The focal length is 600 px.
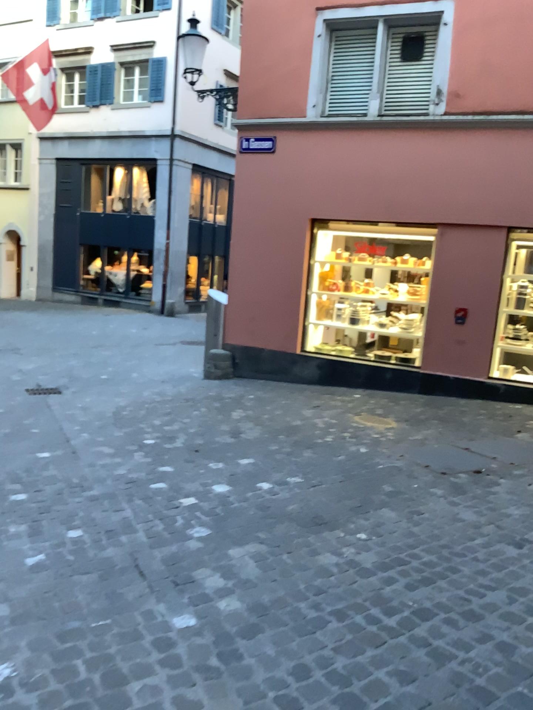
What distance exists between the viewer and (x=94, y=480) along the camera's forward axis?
12.9ft

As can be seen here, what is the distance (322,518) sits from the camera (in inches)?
134

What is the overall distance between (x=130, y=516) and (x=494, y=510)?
212 centimetres

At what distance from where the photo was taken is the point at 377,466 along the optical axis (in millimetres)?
4312

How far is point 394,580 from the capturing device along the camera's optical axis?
269 cm

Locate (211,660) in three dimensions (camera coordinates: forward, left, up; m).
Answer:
(2.06, 0.19, -1.08)

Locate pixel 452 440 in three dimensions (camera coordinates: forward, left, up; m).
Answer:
(4.87, -1.53, -0.77)

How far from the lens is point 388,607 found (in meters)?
2.44

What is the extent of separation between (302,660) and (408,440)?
9.96ft

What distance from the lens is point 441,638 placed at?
224 cm

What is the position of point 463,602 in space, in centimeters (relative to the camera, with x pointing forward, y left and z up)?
(251, -83, -107)

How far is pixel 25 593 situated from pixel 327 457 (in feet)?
8.35

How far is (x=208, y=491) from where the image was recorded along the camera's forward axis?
3.80 m

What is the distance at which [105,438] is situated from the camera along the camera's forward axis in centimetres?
498

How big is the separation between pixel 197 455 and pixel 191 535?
1480 millimetres

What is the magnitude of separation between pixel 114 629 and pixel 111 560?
612 mm

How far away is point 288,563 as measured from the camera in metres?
2.84
